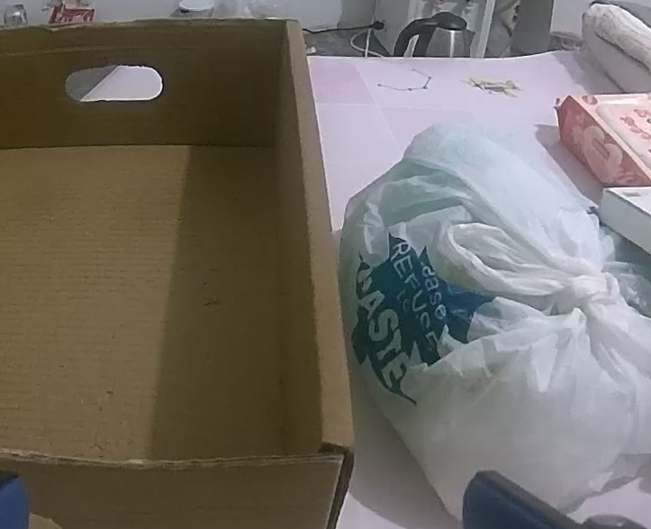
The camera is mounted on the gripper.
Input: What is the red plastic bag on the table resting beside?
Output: The plastic bag is white, not red, and it rests beside a cardboard box.
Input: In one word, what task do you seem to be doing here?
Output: Packing
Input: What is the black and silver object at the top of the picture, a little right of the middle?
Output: It looks like a kettle.
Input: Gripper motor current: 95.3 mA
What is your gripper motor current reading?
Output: 95.3 mA
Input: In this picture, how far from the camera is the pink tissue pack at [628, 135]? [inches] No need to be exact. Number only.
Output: 21
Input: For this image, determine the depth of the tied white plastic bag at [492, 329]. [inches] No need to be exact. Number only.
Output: 12
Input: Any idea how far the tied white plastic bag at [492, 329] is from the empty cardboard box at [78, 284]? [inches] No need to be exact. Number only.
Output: 10
